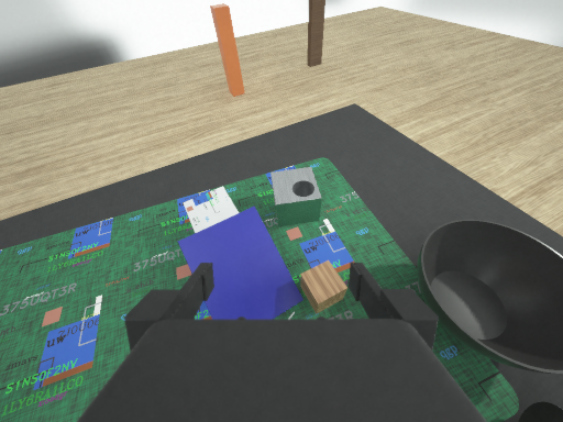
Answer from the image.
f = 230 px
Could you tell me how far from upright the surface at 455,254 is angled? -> 36 degrees
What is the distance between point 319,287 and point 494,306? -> 18.4 cm
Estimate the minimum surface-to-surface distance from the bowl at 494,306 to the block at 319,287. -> 6.6 cm
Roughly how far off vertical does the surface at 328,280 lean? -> 90 degrees
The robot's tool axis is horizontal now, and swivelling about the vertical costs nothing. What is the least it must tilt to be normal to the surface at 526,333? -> 38 degrees
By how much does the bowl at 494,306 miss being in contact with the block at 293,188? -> 12.0 cm
